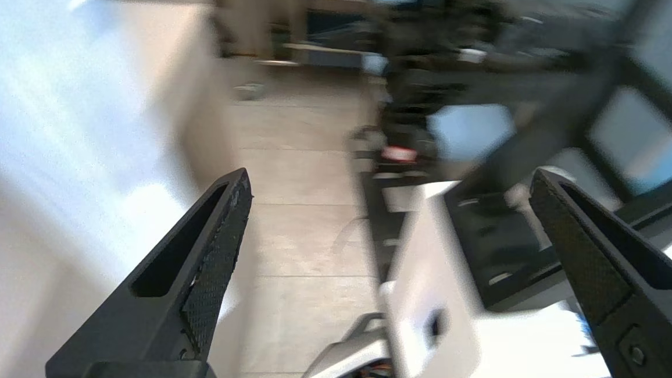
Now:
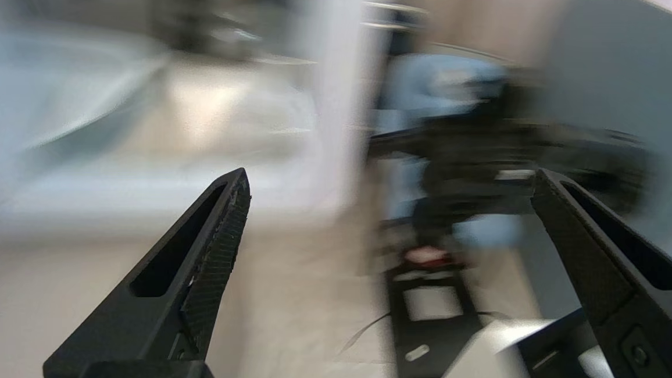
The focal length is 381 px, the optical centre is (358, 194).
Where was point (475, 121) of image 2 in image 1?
[434, 4]
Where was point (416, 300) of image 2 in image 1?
[393, 196]
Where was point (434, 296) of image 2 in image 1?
[408, 192]
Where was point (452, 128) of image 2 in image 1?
[411, 14]
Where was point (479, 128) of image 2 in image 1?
[438, 12]
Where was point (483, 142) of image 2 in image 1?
[444, 26]
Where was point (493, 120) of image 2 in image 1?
[452, 1]
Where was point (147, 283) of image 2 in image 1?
on the gripper
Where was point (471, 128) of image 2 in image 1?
[430, 12]
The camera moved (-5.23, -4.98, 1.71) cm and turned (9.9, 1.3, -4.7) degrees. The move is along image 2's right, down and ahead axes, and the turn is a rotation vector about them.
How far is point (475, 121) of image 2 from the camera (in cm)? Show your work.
Same point in image 1: (434, 4)
Lens distortion: small
Without the rotation = (434, 4) rotated by (-9.9, -1.3, 4.7) degrees = (432, 87)
Shift in x = 432 - 475 = -43 px
Pixels from centre = 432 - 358 = 74 px
Depth = (focal length × move right - pixels from centre × move ahead) / shift = (381 × (-5.23) - 74 × 1.71) / (-43) = (-1992.63 - 126.54) / (-43) = -2119.17 / (-43) = 49.3 cm
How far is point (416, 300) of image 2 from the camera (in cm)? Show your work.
Same point in image 1: (393, 196)
Lens distortion: small
Without the rotation = (393, 196) rotated by (-9.9, -1.3, 4.7) degrees = (382, 265)
Shift in y = 265 - 300 = -35 px
Pixels from centre = 265 - 194 = 71 px
Depth = (focal length × move down - pixels from centre × move ahead) / shift = (381 × (-4.98) - 71 × 1.71) / (-35) = (-1897.38 - 121.41) / (-35) = -2018.79 / (-35) = 57.7 cm
